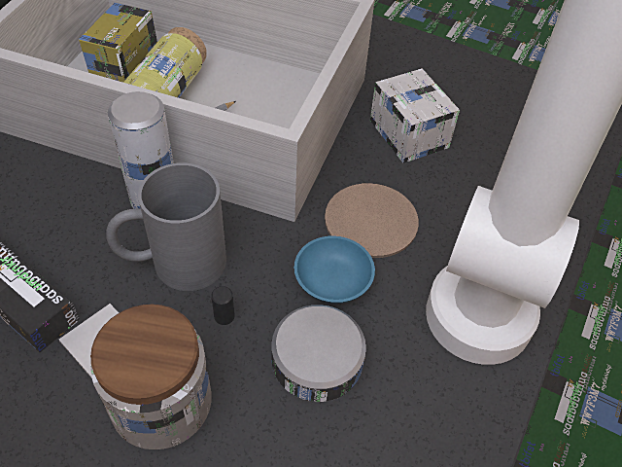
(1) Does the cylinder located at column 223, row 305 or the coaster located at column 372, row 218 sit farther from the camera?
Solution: coaster
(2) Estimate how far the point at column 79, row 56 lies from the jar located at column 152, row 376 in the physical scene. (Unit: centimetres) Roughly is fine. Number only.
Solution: 55
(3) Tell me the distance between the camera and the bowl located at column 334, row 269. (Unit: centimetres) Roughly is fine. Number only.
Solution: 69
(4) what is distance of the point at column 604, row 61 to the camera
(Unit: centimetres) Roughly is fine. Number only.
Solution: 43
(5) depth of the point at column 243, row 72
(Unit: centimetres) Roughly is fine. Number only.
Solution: 88
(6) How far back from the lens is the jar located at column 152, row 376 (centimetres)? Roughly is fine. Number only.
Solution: 50
